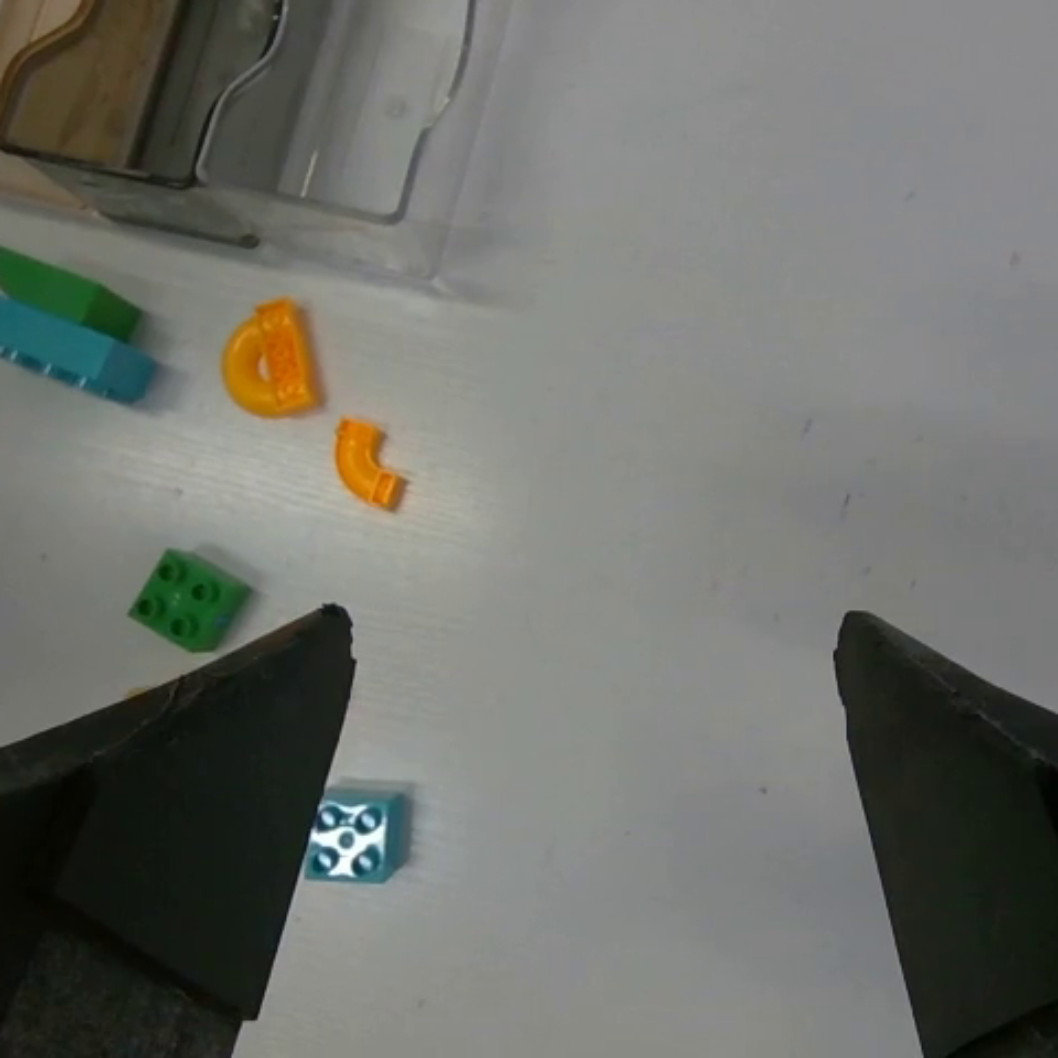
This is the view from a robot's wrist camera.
The green brick at x=190, y=600 is roughly 3.7 cm across.
Relative to the camera, the green brick at x=190, y=600 sits at a depth of 34.6 cm.
